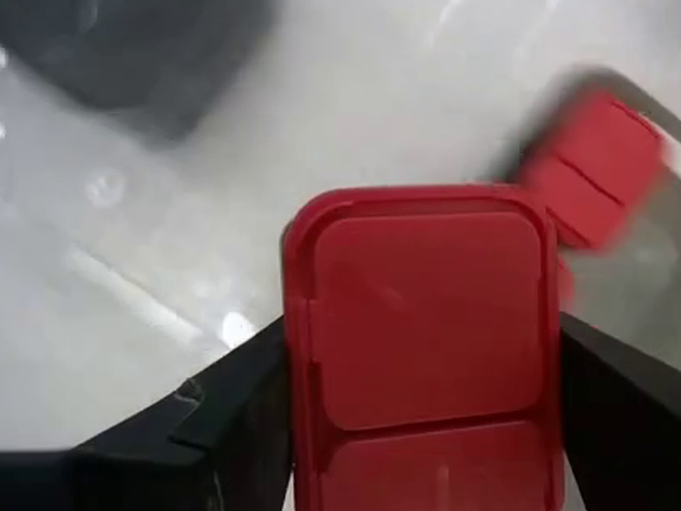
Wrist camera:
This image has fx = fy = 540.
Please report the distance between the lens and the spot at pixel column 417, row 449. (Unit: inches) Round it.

Approximately 3 in.

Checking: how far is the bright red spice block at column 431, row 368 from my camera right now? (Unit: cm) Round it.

9 cm from the camera.

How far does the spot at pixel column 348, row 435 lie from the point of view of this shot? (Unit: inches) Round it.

Around 3 in.

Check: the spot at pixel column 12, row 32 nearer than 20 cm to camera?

no

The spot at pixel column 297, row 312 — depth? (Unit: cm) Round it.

Looks like 9 cm.

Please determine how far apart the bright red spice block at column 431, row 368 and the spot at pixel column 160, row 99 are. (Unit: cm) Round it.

28 cm or so.

